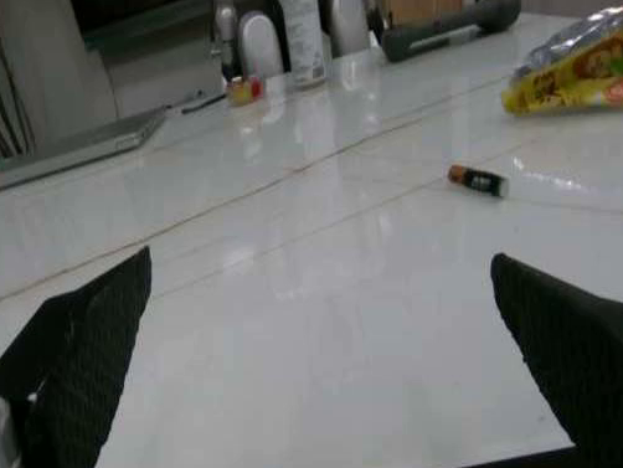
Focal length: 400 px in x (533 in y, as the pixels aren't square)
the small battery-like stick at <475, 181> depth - 28.7 centimeters
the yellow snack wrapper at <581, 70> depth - 36.1 centimeters
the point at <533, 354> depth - 10.6 centimeters
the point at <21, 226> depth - 46.0 centimeters
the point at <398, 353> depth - 19.2 centimeters
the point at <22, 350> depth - 7.3 centimeters
